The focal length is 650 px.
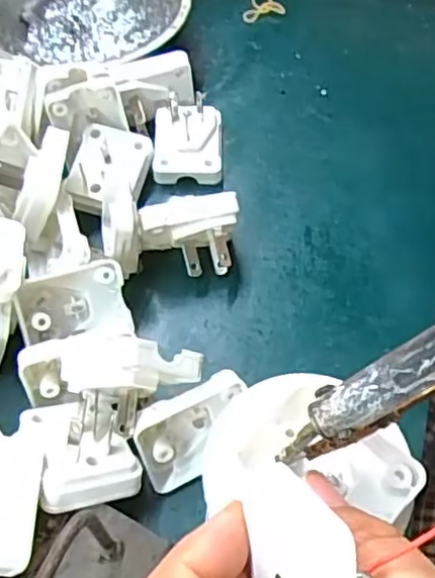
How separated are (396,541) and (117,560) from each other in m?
0.12

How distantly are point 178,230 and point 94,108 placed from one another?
9.0 centimetres

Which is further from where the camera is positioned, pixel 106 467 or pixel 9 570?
pixel 106 467

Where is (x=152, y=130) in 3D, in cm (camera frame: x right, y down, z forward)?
(-3.7, -9.1, 37.5)

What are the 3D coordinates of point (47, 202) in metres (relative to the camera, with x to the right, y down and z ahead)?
(-0.076, -0.039, 0.295)

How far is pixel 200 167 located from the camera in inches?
13.81

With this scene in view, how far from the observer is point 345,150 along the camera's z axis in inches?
14.50

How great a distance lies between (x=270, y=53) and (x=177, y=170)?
4.79 inches

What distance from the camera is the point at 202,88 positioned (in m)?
0.40

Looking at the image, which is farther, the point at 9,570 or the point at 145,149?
the point at 145,149

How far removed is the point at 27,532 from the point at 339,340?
15.7 cm

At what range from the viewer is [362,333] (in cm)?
30.6

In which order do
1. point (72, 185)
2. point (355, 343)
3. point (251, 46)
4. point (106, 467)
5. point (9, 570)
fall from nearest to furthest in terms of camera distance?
point (9, 570) → point (106, 467) → point (355, 343) → point (72, 185) → point (251, 46)

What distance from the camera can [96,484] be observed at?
239 millimetres

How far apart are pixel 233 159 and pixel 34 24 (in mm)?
169

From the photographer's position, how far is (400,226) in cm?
33.8

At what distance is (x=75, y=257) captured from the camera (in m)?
0.29

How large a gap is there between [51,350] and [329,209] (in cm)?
16.5

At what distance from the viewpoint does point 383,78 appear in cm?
40.5

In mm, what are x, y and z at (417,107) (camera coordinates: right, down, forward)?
(121, -110, 389)

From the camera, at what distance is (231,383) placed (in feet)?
0.84

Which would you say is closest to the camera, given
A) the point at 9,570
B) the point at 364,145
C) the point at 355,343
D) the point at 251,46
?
the point at 9,570

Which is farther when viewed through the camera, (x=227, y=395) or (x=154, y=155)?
(x=154, y=155)
